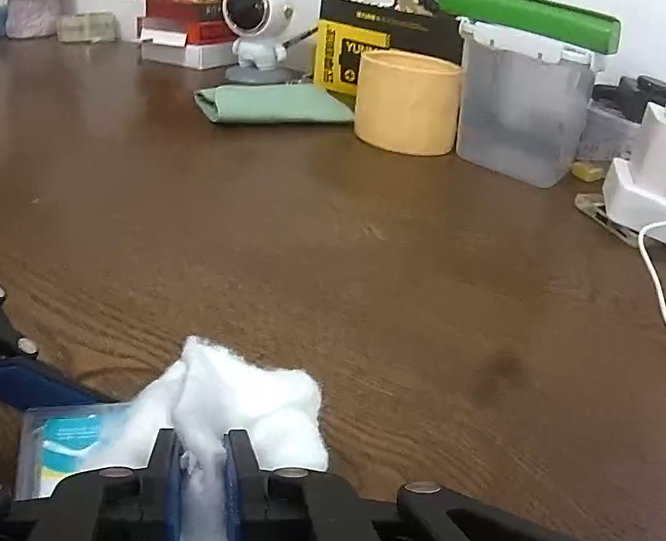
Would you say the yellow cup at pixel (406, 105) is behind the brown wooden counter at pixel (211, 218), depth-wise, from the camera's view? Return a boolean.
True

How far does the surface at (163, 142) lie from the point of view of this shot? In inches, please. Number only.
18.8

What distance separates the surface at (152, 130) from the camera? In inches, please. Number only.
19.8

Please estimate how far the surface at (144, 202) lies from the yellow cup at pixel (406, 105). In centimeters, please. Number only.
23.9

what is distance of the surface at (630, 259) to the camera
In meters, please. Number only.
0.398

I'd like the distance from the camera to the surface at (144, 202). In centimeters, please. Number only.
37.6

